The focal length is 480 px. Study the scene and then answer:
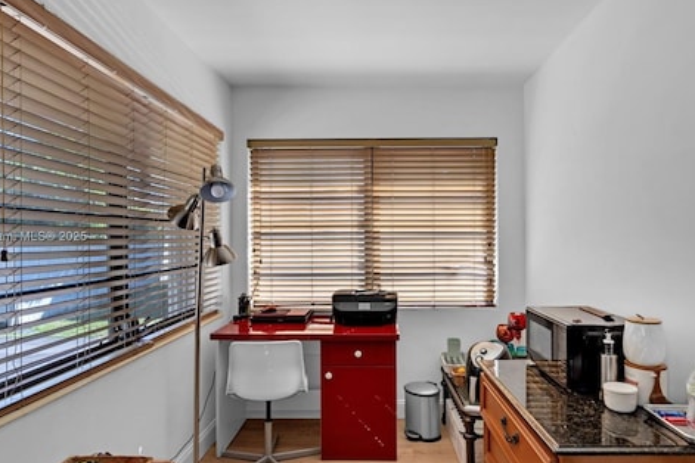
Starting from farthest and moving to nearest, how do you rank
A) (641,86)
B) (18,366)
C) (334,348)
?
(334,348) → (641,86) → (18,366)

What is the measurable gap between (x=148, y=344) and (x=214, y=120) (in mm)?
1628

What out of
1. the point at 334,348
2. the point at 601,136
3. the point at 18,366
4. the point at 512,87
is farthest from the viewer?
the point at 512,87

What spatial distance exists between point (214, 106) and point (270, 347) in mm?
1675

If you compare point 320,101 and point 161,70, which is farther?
point 320,101

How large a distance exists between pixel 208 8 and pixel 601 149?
205 cm

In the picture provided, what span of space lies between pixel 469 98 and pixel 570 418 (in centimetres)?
264

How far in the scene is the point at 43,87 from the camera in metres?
1.67

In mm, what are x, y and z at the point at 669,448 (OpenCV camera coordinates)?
(894, 604, 1288)

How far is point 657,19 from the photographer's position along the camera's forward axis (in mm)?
1849

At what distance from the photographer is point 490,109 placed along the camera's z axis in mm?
3602

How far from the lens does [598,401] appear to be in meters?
1.68

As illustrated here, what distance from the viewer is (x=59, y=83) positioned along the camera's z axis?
1.75m

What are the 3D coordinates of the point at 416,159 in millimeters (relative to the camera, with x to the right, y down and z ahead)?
(529, -540, 3624)

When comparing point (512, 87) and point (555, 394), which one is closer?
point (555, 394)

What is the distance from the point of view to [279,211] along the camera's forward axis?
3696 mm

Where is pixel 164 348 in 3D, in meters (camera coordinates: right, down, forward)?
(-0.94, 0.61, 2.53)

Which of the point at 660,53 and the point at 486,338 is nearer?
the point at 660,53

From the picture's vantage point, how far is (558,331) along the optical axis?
188cm

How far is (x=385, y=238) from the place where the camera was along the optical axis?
12.0 feet

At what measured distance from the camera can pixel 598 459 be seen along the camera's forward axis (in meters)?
1.30

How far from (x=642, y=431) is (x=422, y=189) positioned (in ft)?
7.92

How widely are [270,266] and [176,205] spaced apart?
127 centimetres
